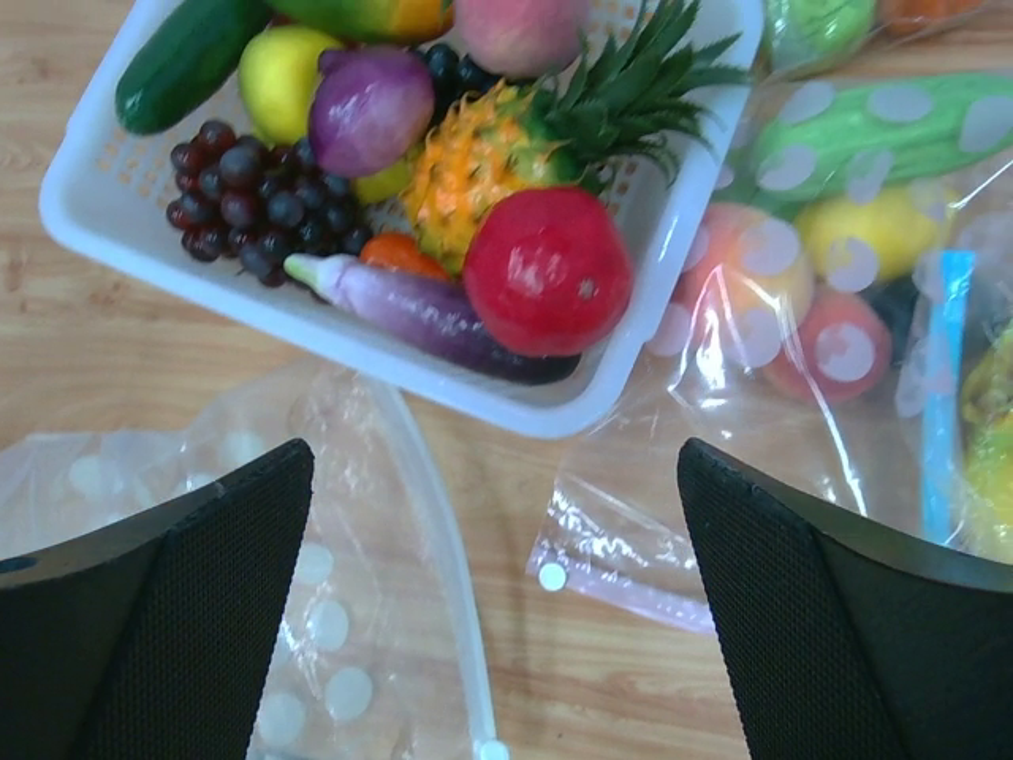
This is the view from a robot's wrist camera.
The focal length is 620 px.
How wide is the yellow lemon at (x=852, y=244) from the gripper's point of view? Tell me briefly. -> It's about 3.7 cm across.
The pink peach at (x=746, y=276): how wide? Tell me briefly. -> The pink peach at (x=746, y=276): about 5.3 cm.
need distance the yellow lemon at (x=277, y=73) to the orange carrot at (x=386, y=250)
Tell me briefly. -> Roughly 11.9 cm.
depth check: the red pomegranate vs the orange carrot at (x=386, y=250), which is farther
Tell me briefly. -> the orange carrot
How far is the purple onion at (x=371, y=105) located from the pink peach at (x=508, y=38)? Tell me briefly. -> That's roughly 7.7 cm.
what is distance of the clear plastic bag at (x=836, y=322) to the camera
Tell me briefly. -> Roughly 26.6 cm.
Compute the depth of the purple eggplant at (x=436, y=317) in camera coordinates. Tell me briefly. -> About 32.7 cm.
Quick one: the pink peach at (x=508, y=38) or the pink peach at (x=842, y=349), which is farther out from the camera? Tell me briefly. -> That's the pink peach at (x=508, y=38).
